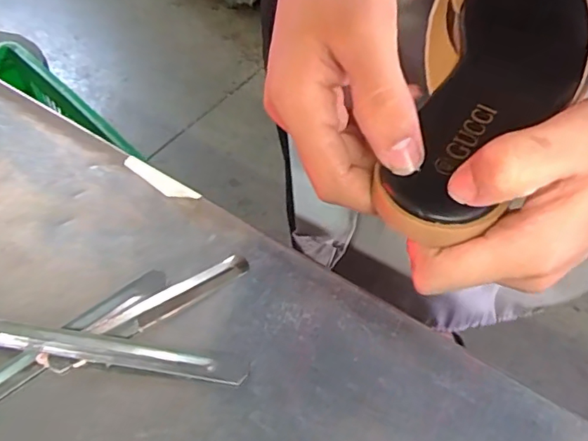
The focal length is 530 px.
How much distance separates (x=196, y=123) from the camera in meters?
1.450

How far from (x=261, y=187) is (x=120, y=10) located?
3.401 feet

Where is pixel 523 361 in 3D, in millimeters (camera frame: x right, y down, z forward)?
(462, 284, 1040)

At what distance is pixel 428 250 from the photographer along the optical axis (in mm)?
214

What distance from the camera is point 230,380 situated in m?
0.209

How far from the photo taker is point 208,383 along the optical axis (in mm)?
209

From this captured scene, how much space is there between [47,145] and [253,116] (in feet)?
3.857

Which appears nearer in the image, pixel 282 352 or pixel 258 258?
pixel 282 352

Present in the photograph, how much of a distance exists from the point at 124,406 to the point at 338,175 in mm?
126

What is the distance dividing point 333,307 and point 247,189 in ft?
3.545

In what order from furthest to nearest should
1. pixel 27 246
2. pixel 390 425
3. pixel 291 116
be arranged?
pixel 27 246, pixel 291 116, pixel 390 425

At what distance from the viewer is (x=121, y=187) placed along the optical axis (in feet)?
0.908

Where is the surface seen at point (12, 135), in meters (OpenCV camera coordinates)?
(-0.156, -0.048, 0.301)

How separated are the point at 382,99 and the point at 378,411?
121 mm

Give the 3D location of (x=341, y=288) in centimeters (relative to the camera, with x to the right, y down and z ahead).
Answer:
(2.2, 3.1, 23.6)

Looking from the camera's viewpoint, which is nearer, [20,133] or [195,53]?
[20,133]

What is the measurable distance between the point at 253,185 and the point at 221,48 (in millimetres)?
665

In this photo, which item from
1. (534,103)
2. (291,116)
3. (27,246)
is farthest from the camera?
(534,103)

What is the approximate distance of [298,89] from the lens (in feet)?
0.730

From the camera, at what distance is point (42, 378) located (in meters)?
0.212

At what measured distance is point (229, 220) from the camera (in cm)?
26.1

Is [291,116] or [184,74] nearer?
[291,116]

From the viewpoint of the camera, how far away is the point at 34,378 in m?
0.213
